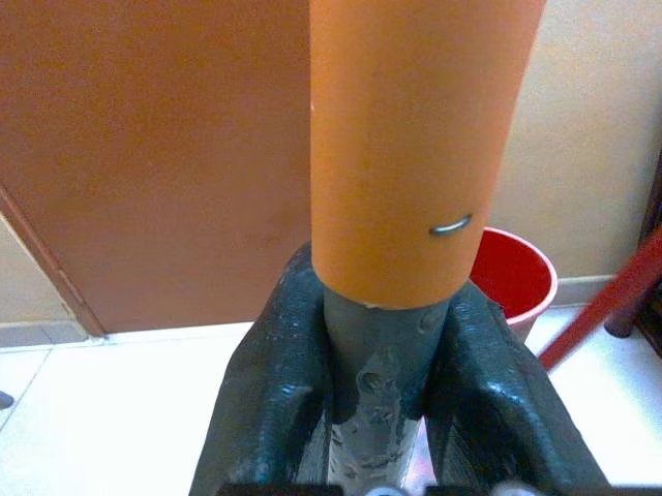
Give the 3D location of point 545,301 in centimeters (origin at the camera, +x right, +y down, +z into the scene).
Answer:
(34.2, 8.9, 69.9)

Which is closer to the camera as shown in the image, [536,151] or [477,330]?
[477,330]

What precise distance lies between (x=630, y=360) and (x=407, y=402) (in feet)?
3.43

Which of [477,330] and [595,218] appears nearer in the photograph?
[477,330]

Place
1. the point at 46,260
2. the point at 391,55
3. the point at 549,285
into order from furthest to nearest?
1. the point at 46,260
2. the point at 549,285
3. the point at 391,55

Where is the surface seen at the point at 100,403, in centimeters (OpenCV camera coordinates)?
(-51.0, 33.5, 90.3)

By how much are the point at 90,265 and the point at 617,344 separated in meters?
1.16

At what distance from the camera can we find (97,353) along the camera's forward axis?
100.4cm

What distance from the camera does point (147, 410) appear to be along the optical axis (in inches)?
34.62

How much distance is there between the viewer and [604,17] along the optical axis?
2.175 feet

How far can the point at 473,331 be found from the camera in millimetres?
66

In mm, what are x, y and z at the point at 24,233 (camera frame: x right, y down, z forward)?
(-636, -30, 850)

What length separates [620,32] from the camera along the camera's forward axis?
2.229 ft

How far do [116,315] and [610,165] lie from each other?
1117mm

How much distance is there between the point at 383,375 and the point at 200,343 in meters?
1.01

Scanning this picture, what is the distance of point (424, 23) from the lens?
2.11 inches

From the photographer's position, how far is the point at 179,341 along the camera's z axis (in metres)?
1.01

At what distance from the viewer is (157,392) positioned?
91.1 centimetres

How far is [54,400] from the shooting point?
3.017 feet

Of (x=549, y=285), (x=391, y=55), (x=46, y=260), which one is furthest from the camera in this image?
(x=46, y=260)

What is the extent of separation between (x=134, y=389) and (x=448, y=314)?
1014mm

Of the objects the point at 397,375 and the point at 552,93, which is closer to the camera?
the point at 397,375
